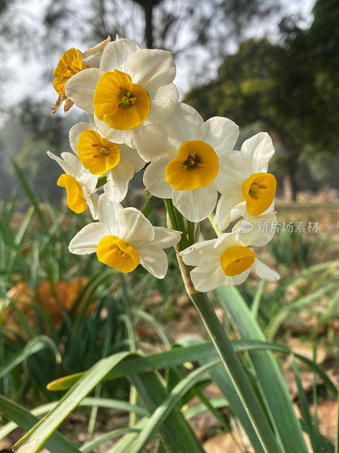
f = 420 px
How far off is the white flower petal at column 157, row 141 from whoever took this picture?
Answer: Approximately 5.4 in.
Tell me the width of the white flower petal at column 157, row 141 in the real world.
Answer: Approximately 0.6 in.
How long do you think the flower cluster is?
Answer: Approximately 4.0 in.
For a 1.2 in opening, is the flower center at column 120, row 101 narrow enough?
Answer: Yep.
